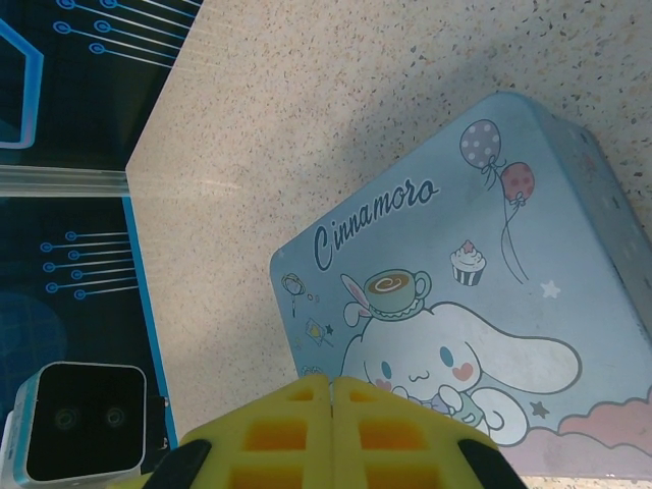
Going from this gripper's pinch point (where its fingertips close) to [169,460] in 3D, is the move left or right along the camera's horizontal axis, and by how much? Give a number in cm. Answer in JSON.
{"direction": "left", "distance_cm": 2.5}

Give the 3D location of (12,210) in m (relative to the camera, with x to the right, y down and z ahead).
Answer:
(-0.536, -0.065, 0.672)

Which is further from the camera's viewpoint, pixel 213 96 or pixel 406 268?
pixel 213 96

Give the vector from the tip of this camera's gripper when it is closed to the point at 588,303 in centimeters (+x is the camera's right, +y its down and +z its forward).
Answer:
(7.8, -1.8, 2.7)

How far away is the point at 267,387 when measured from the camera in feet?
1.341

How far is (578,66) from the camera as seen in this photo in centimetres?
18.2

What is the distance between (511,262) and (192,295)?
476 millimetres

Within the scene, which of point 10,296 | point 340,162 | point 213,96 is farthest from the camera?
point 10,296

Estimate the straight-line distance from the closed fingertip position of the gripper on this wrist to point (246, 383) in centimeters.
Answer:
38.1

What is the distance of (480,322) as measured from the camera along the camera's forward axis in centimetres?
14.8

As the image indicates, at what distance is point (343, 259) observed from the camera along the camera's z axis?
200mm

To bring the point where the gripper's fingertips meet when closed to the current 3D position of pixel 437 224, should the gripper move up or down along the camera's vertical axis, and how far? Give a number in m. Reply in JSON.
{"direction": "up", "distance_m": 0.044}

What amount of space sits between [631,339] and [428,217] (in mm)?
77

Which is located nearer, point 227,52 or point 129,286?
point 227,52

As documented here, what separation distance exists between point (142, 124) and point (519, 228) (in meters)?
0.677

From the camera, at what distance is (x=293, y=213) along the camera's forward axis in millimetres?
354

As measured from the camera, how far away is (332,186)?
314 millimetres

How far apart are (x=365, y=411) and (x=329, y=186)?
25.6 cm

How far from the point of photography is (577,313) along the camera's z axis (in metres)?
0.123

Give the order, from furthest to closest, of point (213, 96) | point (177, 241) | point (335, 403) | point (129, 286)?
point (129, 286) > point (177, 241) > point (213, 96) > point (335, 403)

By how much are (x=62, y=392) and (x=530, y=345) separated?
17.3 centimetres

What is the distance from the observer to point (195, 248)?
0.522m

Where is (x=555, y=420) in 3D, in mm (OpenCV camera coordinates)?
(75, 57, 130)

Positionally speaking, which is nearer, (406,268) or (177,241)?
(406,268)

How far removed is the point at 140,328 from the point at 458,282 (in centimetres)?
71.7

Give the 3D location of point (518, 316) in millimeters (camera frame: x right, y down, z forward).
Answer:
(66, 23, 137)

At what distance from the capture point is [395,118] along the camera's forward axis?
0.863 ft
